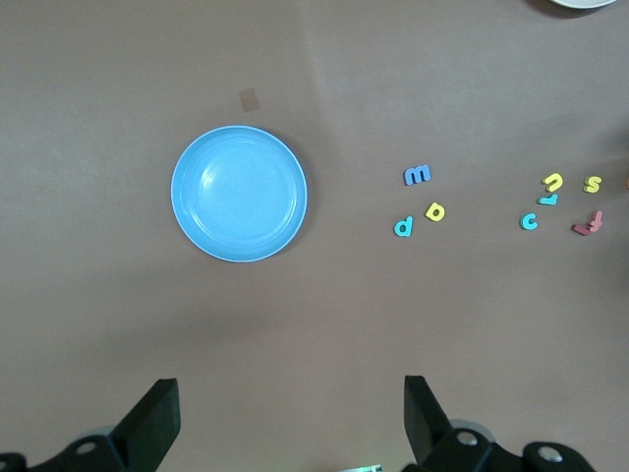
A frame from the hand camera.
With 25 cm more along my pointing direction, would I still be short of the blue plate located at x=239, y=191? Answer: yes
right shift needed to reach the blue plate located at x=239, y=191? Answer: no
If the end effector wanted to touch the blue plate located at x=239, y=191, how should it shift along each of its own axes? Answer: left by 10.7 cm, up by 9.9 cm, forward by 41.3 cm
